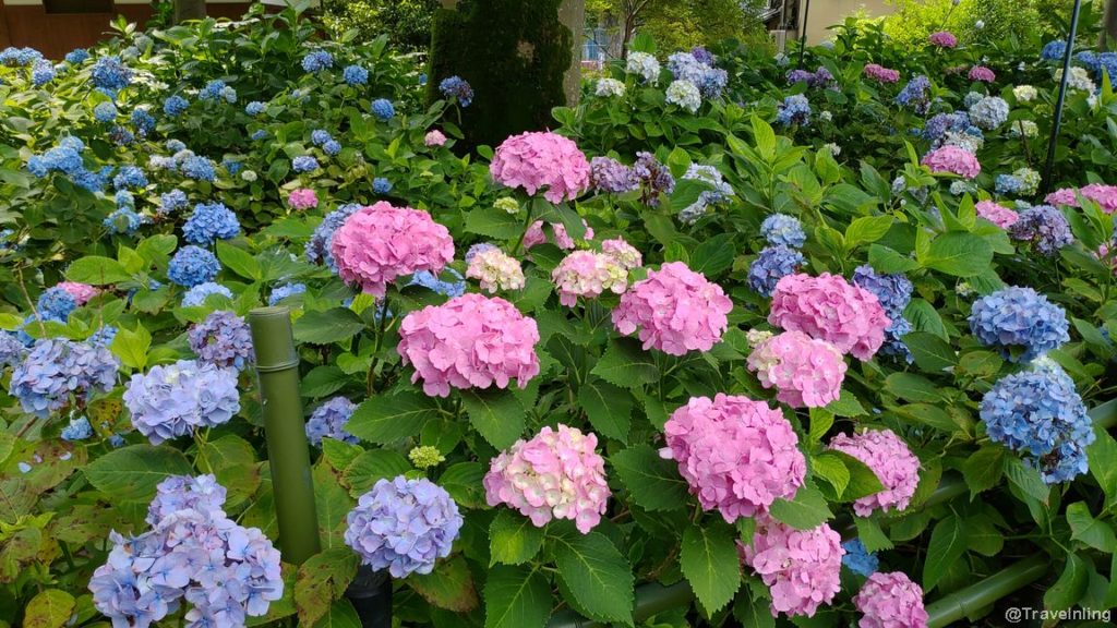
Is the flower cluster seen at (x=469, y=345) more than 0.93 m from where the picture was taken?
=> yep
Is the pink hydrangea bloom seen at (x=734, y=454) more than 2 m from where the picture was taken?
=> nope
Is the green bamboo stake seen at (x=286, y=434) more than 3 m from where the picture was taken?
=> nope
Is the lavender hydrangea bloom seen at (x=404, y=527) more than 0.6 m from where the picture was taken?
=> yep
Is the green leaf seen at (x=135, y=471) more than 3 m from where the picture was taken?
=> nope
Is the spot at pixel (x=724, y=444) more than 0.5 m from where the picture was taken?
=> yep
